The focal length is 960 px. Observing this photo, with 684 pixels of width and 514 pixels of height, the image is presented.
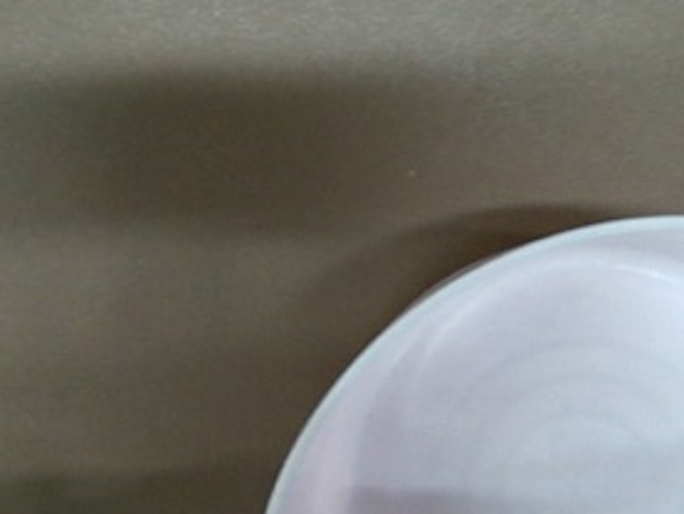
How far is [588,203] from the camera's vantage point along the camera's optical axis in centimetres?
17.6

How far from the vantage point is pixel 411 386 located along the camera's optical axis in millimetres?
179

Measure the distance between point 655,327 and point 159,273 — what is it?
0.092 metres

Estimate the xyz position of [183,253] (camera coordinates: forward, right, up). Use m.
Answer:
(0.175, -0.029, 0.001)

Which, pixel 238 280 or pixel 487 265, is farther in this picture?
pixel 238 280

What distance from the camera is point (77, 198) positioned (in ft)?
0.565

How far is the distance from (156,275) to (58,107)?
3.5 centimetres

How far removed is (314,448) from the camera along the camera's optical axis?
15.4 centimetres

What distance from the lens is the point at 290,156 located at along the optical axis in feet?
0.565

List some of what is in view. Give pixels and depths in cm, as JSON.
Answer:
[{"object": "pink bowl", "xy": [677, 455], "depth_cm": 18.4}]

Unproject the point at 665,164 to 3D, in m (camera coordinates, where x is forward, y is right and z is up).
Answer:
(0.175, 0.059, 0.017)

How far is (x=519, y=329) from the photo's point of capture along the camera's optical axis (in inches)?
7.00

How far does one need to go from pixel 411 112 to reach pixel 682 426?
0.079 m

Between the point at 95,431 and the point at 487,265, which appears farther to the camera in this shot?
the point at 95,431

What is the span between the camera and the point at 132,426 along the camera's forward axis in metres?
0.181

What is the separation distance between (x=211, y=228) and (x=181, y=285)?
0.012 m

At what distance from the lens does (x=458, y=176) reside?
174 mm
